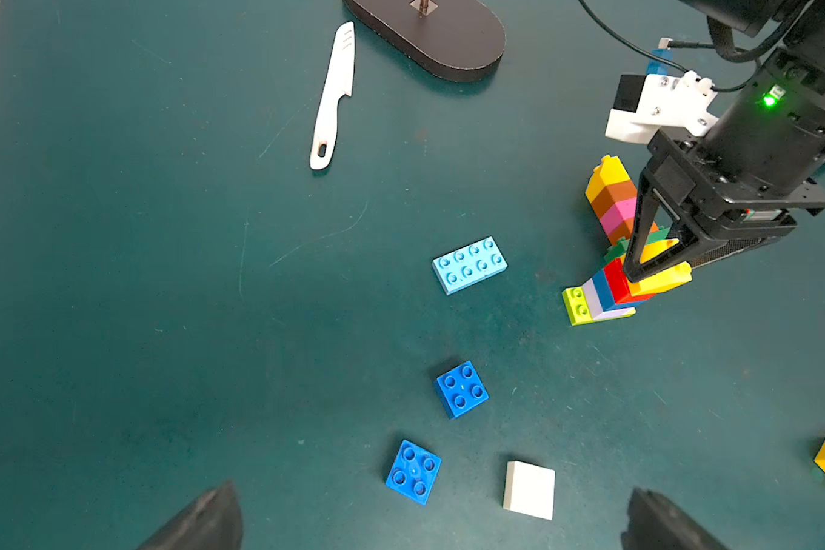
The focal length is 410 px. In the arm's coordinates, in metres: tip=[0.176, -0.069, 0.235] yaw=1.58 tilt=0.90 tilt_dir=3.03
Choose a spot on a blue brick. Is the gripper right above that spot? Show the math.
Blue brick: pixel (417, 466)
Where the gripper would land: (386, 490)
Offset right in the image ≈ 0.022 m
Offset up in the image ≈ 0.016 m
Image right, in the arm's axes = (cos(yaw), sin(yaw)) = (cos(1.58), sin(1.58)) = (-0.009, 1.000)
Image up, in the arm's axes = (-sin(yaw), cos(yaw)) = (-1.000, -0.009)
Move = offset right · image right + offset up · image up = 0.022 · (-0.009, 1.000) + 0.016 · (-1.000, -0.009) = (-0.016, 0.022) m
Target = tip + move = (0.176, -0.069) + (-0.016, 0.022) = (0.160, -0.047) m
Length of the move = √((-0.016)² + 0.022²) = 0.027 m
Lined up (within 0.02 m)? 0.027 ≥ 0.02, so no
